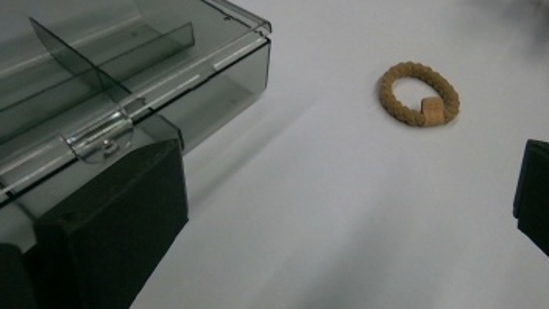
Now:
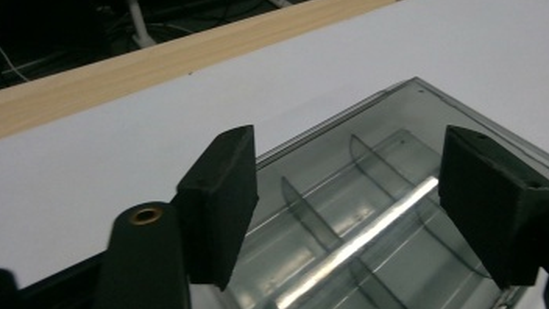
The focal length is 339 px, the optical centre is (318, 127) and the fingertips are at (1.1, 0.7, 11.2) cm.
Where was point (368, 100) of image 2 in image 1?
out of view
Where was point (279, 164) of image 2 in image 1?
out of view
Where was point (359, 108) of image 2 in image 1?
out of view
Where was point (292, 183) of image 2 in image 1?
out of view
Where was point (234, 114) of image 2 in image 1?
out of view
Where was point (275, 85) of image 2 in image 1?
out of view
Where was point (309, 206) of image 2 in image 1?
out of view
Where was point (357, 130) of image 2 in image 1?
[37, 12]
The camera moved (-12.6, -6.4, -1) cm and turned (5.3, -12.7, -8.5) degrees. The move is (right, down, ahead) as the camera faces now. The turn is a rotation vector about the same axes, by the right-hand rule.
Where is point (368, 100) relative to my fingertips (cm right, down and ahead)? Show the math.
Match in image 1: out of view, so can't triangulate
Depth by eye ≈ 22.4 cm
Right of the camera = (x - centre x) · depth / focal length = (368 - 318) · 22.4 / 339 = 3.3 cm
Down from the camera = (y - centre y) · depth / focal length = (100 - 127) · 22.4 / 339 = -1.8 cm
Offset = (right, down, depth) - fingertips = (3.3, -1.8, 22.4) - (1.1, 0.7, 11.2) = (2.2, -2.5, 11.2) cm
Would closing now pinch that exact spot? no
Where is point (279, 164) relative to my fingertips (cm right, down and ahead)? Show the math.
Match in image 1: out of view, so can't triangulate
Depth by eye ≈ 19.5 cm
Right of the camera = (x - centre x) · depth / focal length = (279 - 318) · 19.5 / 339 = -2.2 cm
Down from the camera = (y - centre y) · depth / focal length = (164 - 127) · 19.5 / 339 = 2.1 cm
Offset = (right, down, depth) - fingertips = (-2.2, 2.1, 19.5) - (1.1, 0.7, 11.2) = (-3.3, 1.4, 8.3) cm
Would closing now pinch that exact spot? no
